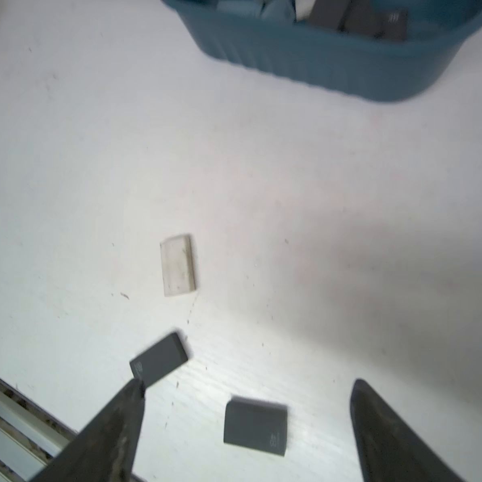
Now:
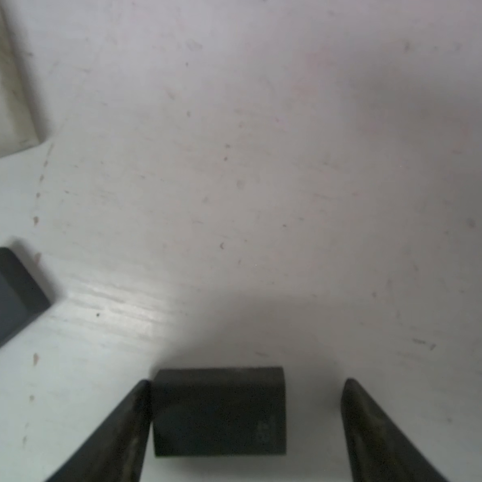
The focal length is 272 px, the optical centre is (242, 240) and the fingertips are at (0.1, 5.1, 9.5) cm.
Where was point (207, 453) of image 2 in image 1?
[246, 446]
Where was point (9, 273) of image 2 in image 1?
[176, 344]
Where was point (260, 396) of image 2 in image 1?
[274, 418]
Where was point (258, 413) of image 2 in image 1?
[271, 428]
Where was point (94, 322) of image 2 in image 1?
[204, 371]
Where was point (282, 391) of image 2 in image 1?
[285, 418]
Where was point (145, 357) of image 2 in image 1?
[224, 393]
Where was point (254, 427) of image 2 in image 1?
[269, 436]
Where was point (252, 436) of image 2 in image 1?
[268, 441]
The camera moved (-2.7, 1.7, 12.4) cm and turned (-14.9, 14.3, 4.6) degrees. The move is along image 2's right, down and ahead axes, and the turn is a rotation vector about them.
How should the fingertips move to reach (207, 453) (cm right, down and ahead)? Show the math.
Match in image 1: (246, 446)
Lens distortion: small, but non-square pixels can throw off triangulation
Depth by eye ≈ 9.0 cm
Right of the camera ≈ -1.2 cm
Down from the camera ≈ 6.6 cm
From the fingertips = (right, down, depth) − fingertips = (-1.2, 6.6, 9.0) − (0.1, 5.1, 9.5) = (-1.3, 1.5, -0.5) cm
Between the fingers? maybe
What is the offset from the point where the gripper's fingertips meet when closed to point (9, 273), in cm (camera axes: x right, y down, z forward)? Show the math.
Match in image 1: (176, 344)
Lens distortion: small
Without the rotation = (176, 344) rotated by (14.9, -14.3, -4.6) degrees = (111, 282)
Shift in x = 111 − 9 = 102 px
Pixels from centre = 111 − 242 = -131 px
Depth = (focal length × move right − pixels from centre × move ahead) ÷ shift = (272 × (-2.7) − (-131) × 12.4) ÷ 102 = (-734.4 − (-1624.4)) ÷ 102 = 890 ÷ 102 = 8.7 cm
Right of the camera = (x − centre x) × depth ÷ focal length = (9 − 242) × 8.7 ÷ 272 = -7.5 cm
Down from the camera = (y − centre y) × depth ÷ focal length = (273 − 240) × 8.7 ÷ 272 = 1.1 cm
From the fingertips = (right, down, depth) − fingertips = (-7.5, 1.1, 8.7) − (0.1, 5.1, 9.5) = (-7.6, -4.0, -0.8) cm
Between the fingers? no
